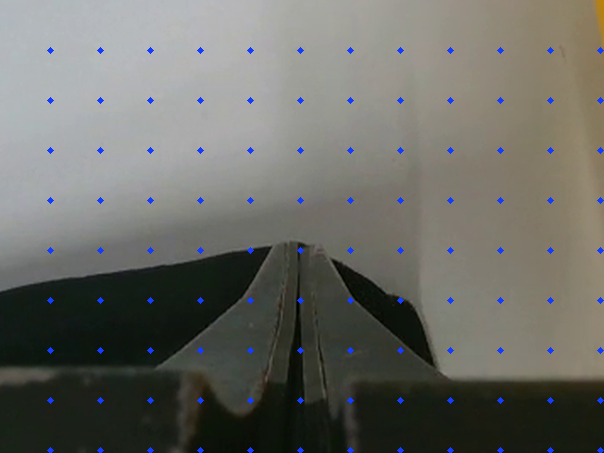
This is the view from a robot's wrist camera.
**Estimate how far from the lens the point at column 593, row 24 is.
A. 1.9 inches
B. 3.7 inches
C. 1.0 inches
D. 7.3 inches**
D

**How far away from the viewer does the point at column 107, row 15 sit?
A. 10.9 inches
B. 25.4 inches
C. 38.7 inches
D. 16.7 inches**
A

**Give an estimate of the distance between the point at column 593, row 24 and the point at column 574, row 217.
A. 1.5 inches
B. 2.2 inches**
B

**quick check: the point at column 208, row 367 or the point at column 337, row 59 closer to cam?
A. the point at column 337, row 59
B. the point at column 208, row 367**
B

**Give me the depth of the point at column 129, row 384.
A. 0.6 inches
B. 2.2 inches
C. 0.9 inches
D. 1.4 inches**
D

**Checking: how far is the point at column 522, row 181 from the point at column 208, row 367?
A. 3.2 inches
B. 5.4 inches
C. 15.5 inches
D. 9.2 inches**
B

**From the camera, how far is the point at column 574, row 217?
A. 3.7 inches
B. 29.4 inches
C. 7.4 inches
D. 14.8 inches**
C

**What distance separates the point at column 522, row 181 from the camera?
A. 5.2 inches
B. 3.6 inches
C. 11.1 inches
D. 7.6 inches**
D

